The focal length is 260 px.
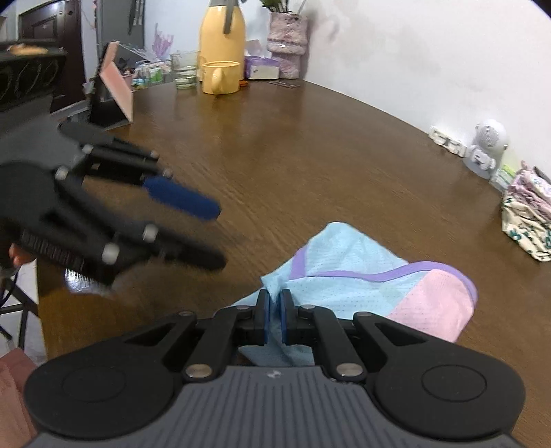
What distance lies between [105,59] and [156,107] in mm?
192

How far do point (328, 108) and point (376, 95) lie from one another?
207mm

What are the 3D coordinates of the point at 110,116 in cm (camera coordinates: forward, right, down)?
(41.1, -34.1, -24.2)

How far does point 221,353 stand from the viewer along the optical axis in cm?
6.3

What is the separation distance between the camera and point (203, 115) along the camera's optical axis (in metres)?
0.461

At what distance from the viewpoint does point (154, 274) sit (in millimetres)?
204

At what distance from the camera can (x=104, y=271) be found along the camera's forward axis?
9.7cm

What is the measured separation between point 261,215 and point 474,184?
0.433 metres

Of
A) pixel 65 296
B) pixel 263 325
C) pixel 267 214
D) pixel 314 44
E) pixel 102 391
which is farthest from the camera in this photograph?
pixel 314 44

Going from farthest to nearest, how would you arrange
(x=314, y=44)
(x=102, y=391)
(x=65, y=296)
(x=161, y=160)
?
(x=314, y=44) > (x=161, y=160) > (x=65, y=296) > (x=102, y=391)

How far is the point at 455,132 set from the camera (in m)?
0.492

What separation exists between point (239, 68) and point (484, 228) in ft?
2.119

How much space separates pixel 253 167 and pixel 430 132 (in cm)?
48.8

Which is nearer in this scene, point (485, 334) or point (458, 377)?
point (458, 377)

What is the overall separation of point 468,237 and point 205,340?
34.8cm

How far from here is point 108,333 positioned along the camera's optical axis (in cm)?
15.9

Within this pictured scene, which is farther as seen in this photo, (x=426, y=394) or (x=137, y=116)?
(x=137, y=116)

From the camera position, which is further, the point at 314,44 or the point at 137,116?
the point at 314,44

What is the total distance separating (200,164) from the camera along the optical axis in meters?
0.329

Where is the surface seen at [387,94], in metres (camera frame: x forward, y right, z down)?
(0.600, 0.316, -0.391)

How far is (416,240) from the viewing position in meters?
0.262

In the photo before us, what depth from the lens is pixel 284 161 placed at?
0.349m

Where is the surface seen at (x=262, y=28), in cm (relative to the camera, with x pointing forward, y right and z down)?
(81.2, -5.4, -84.5)
